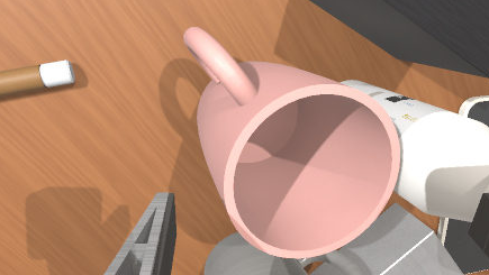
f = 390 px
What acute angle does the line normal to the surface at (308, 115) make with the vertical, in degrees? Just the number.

85

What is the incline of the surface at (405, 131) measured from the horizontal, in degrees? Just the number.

89

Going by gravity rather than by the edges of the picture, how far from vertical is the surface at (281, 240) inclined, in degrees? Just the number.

0

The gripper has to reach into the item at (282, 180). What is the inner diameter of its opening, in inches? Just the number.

2.8

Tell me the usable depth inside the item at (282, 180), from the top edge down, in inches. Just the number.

3.7

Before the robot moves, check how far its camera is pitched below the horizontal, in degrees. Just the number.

66

